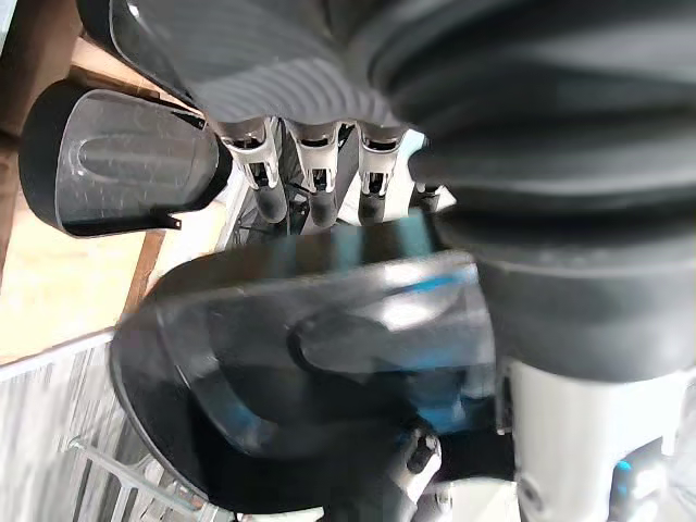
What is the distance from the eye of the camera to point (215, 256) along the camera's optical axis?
0.374 feet

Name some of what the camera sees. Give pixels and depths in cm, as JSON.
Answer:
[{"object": "housing", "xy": [303, 370], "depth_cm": 17.4}]

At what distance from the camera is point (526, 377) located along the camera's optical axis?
7.3cm

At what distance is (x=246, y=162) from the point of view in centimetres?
14.2

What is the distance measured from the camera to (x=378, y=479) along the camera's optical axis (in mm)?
164

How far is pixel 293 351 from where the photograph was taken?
16.7cm

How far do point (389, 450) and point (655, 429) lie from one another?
0.465 ft

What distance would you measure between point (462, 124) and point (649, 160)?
0.029 meters

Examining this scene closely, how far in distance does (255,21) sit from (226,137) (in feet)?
0.187

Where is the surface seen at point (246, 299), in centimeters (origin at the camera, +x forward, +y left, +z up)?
(14.5, 4.9, -1.1)

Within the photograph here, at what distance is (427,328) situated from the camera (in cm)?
15.4

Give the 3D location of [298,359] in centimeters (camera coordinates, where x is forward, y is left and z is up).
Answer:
(17.0, 3.0, -4.4)

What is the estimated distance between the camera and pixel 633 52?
4.2 cm

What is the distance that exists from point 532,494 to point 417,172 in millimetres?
85

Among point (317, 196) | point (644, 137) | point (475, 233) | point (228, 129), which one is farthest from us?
point (317, 196)

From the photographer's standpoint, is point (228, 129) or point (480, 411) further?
point (480, 411)

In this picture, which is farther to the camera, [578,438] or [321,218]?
[321,218]

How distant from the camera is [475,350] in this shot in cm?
15.8
